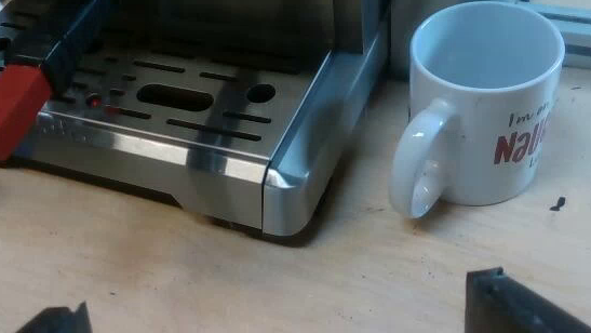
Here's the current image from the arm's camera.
What gripper opening do I need for the white mug? Answer in cm. Number only.
Answer:
7.7
Q: distance between the white mug at pixel (482, 102) and the espresso machine at pixel (227, 150)? Answer in cm. Number only.
Answer:
14.7
Please estimate the real-world length of the white mug, taking its longest visible dimension. Answer in cm. Number only.
Answer:
12.3
